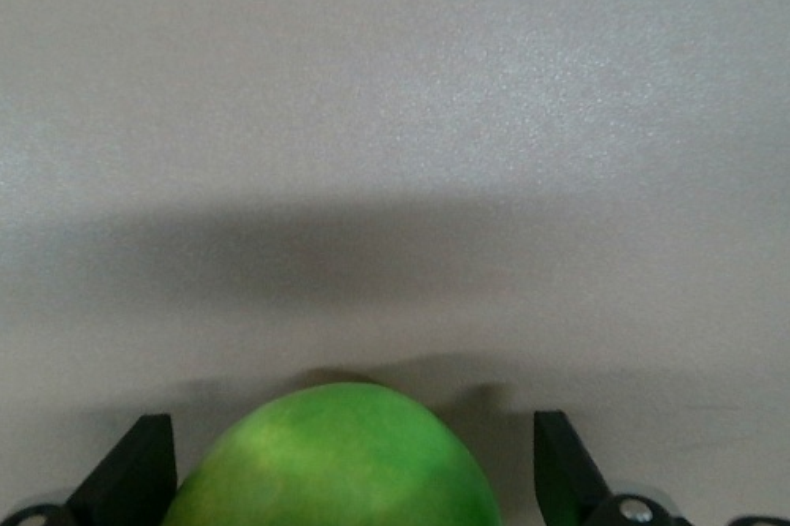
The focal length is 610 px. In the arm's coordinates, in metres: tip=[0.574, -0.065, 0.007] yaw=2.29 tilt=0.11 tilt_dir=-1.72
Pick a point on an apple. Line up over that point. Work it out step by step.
Apple: pixel (337, 485)
Going straight down, the gripper lands at: (355, 425)
Offset right in the picture ≈ 0.001 m
Offset up in the picture ≈ 0.004 m
Picture right, in the arm's axes = (cos(yaw), sin(yaw)) = (cos(2.29), sin(2.29)) = (-0.659, 0.752)
Picture up, in the arm's axes = (-sin(yaw), cos(yaw)) = (-0.752, -0.659)
Move = offset right × picture right + offset up × picture up = 0.001 × (-0.659, 0.752) + 0.004 × (-0.752, -0.659) = (-0.004, -0.002) m
New position = tip + move = (0.574, -0.065) + (-0.004, -0.002) = (0.570, -0.067) m
Length of the move = √((-0.004)² + (-0.002)²) = 0.004 m
Already lined up (within 0.02 m)? 0.004 < 0.02, so yes
